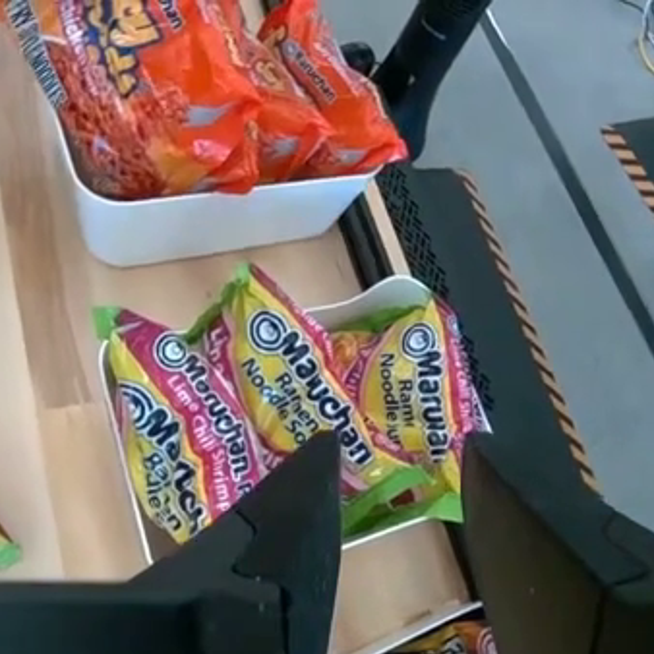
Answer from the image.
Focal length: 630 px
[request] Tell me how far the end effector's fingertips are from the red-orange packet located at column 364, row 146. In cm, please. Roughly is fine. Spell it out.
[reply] thirty-one centimetres
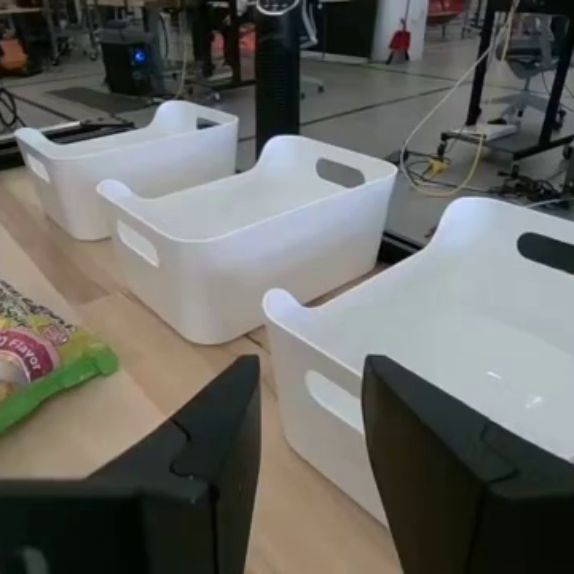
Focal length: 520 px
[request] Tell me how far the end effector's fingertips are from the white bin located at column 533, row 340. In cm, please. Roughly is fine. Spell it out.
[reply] twenty-eight centimetres
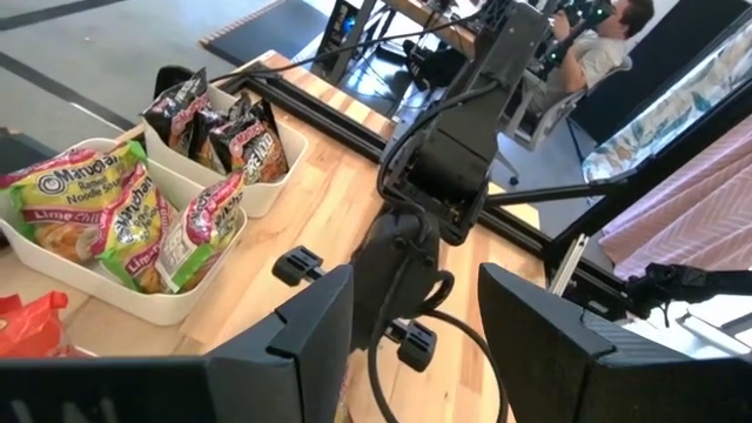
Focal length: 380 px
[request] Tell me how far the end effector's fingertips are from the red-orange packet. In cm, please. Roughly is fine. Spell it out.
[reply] twenty-seven centimetres
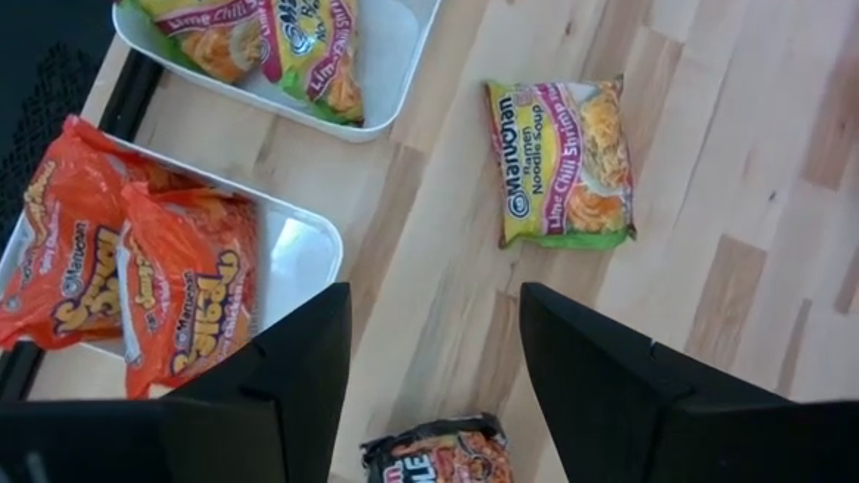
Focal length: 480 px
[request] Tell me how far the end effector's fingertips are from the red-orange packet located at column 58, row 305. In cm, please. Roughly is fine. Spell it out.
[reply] twenty-seven centimetres
